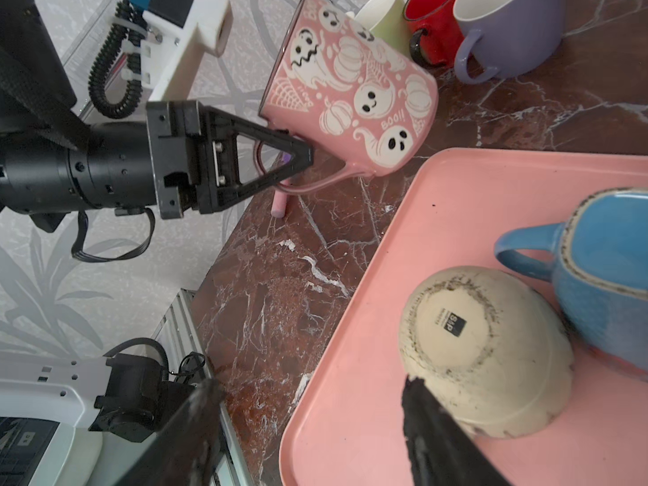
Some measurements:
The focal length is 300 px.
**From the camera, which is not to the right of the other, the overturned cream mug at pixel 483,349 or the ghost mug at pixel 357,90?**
the ghost mug

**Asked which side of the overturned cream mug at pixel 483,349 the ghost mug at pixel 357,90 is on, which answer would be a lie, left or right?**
right

